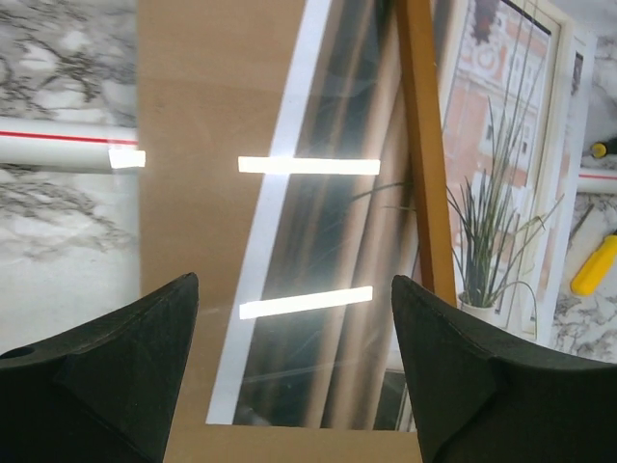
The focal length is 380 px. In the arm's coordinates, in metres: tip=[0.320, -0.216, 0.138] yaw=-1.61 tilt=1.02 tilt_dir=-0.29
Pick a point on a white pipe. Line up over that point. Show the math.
White pipe: pixel (48, 144)
Spot straight below the gripper: (242, 280)
Error right in the image ≈ -0.109 m
Error up in the image ≈ 0.075 m
Image right, in the arm's axes = (cos(yaw), sin(yaw)) = (cos(-1.61), sin(-1.61)) = (-0.039, -0.999)
Image up, in the arm's axes = (-sin(yaw), cos(yaw)) = (0.999, -0.039)
Move = error right × image right + error up × image up = -0.109 × (-0.039, -0.999) + 0.075 × (0.999, -0.039) = (0.079, 0.106) m
Goal = tip + move = (0.320, -0.216) + (0.079, 0.106) = (0.399, -0.110) m
Length of the move = √(0.079² + 0.106²) = 0.132 m
Lined up to begin with (within 0.02 m)? 0.132 ≥ 0.02, so no
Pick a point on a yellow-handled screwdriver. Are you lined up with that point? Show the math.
Yellow-handled screwdriver: pixel (599, 264)
Spot straight below the gripper: (242, 280)
Error right in the image ≈ 0.372 m
Error up in the image ≈ 0.012 m
Image right, in the arm's axes = (cos(yaw), sin(yaw)) = (cos(-1.61), sin(-1.61)) = (-0.039, -0.999)
Image up, in the arm's axes = (-sin(yaw), cos(yaw)) = (0.999, -0.039)
Move = error right × image right + error up × image up = 0.372 × (-0.039, -0.999) + 0.012 × (0.999, -0.039) = (-0.003, -0.372) m
Goal = tip + move = (0.320, -0.216) + (-0.003, -0.372) = (0.317, -0.588) m
Length of the move = √((-0.003)² + (-0.372)²) = 0.372 m
Lined up (within 0.02 m)? 0.372 ≥ 0.02, so no
